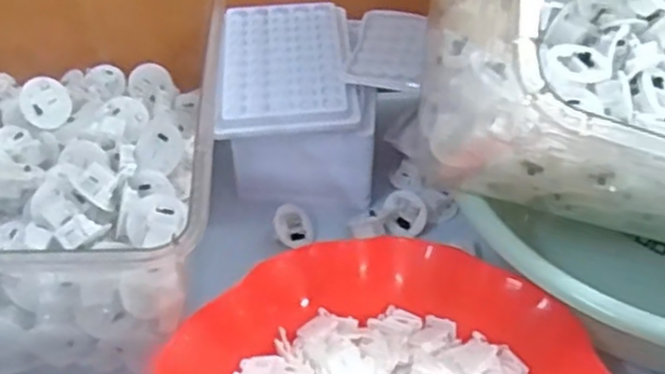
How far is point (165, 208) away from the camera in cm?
37.0

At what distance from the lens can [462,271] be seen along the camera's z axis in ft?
1.301

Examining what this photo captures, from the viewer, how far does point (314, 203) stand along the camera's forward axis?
508 millimetres

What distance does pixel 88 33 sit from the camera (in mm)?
612

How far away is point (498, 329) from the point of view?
15.29 inches

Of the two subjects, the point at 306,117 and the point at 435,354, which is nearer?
the point at 435,354

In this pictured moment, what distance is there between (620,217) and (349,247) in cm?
14.9

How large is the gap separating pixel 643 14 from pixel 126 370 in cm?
35.3

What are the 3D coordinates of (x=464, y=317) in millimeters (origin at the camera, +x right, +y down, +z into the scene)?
(74, 73, 396)

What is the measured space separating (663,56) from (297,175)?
24.1 centimetres

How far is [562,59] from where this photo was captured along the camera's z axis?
0.377m

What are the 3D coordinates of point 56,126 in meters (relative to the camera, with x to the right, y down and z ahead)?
(-0.178, -0.039, 0.449)

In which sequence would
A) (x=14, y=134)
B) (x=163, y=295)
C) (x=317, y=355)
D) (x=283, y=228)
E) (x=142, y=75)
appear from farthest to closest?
(x=142, y=75) → (x=283, y=228) → (x=14, y=134) → (x=317, y=355) → (x=163, y=295)

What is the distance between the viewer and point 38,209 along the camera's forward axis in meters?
0.374

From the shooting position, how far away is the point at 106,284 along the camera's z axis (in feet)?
1.129

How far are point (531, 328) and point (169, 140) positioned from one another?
8.83 inches

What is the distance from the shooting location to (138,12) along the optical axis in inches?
24.70

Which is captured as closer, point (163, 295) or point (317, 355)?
point (163, 295)

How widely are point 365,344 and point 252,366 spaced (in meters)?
0.063

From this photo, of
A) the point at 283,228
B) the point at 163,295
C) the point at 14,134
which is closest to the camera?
the point at 163,295

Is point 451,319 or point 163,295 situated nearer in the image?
point 163,295

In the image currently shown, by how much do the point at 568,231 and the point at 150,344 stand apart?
28.4 cm

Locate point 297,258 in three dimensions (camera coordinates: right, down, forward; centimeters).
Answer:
(-2.0, 4.1, 39.6)
